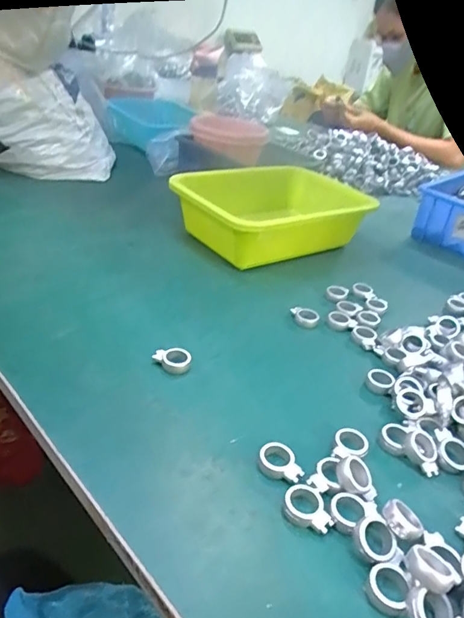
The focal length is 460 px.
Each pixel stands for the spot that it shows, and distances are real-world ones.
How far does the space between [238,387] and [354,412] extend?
0.338 ft

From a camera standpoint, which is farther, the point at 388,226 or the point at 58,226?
the point at 388,226

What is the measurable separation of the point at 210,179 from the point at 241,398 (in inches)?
15.52

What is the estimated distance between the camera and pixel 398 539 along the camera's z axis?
0.284m

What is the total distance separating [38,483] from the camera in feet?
3.439

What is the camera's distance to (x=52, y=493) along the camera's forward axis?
41.27 inches

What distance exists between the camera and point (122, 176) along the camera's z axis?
0.861m

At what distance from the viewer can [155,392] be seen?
1.268 ft

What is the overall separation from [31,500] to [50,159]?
29.36 inches

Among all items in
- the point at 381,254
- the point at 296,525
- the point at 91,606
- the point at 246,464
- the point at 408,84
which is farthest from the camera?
the point at 408,84

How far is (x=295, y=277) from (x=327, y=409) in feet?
0.780

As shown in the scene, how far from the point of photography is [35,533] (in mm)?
1017

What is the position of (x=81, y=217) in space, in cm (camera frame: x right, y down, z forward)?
(-20.8, -12.6, 63.8)

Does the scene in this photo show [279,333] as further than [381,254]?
No

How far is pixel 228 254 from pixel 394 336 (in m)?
0.235

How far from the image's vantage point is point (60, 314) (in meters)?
0.468

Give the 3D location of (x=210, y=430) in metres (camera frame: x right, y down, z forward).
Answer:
(-0.017, 0.094, 0.357)

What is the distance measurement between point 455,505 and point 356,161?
0.805m

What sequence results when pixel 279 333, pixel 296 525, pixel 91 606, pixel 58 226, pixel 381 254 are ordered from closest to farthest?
pixel 296 525
pixel 91 606
pixel 279 333
pixel 58 226
pixel 381 254

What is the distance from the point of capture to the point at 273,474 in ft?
1.073

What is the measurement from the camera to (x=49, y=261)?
52.7 cm

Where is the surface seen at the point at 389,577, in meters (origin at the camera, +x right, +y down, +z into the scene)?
(0.094, 0.161, 0.276)

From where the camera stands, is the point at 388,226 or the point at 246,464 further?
the point at 388,226
